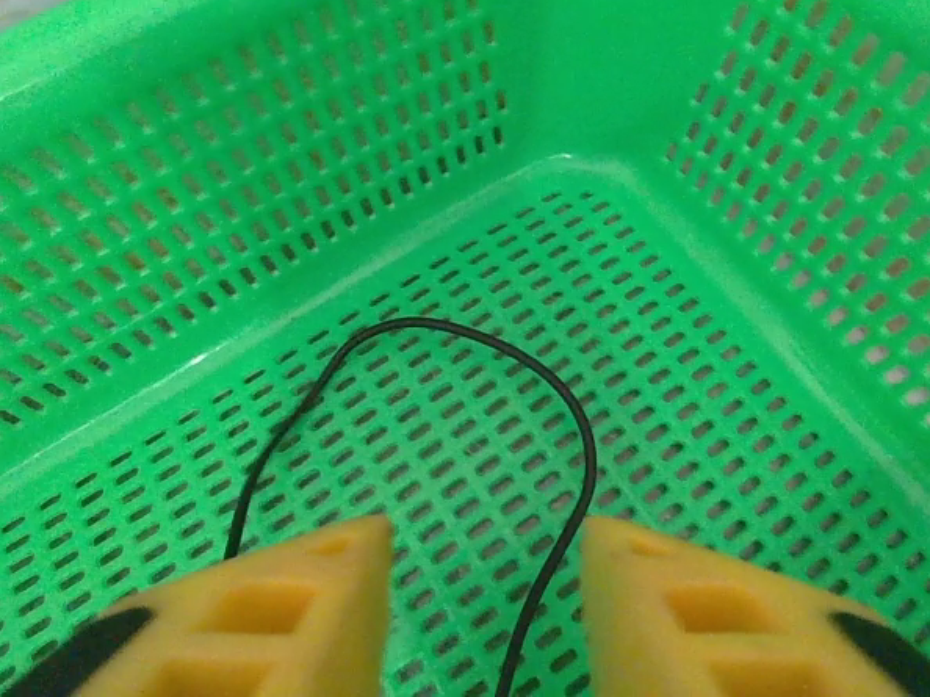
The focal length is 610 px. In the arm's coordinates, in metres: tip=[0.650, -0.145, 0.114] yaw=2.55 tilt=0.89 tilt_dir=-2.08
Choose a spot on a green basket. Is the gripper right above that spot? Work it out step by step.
Green basket: pixel (686, 171)
Going straight down, the gripper lands at: (519, 568)
Gap right in the picture ≈ 0.057 m
Gap up in the picture ≈ 0.118 m
Picture right, in the arm's axes = (cos(yaw), sin(yaw)) = (cos(2.55), sin(2.55)) = (-0.830, 0.558)
Picture up, in the arm's axes = (-sin(yaw), cos(yaw)) = (-0.558, -0.830)
Move = gap right × picture right + gap up × picture up = 0.057 × (-0.830, 0.558) + 0.118 × (-0.558, -0.830) = (-0.113, -0.066) m
Goal = tip + move = (0.650, -0.145) + (-0.113, -0.066) = (0.537, -0.211) m
Distance to move = √((-0.113)² + (-0.066)²) = 0.131 m
Lined up (within 0.02 m)? 0.131 ≥ 0.02, so no
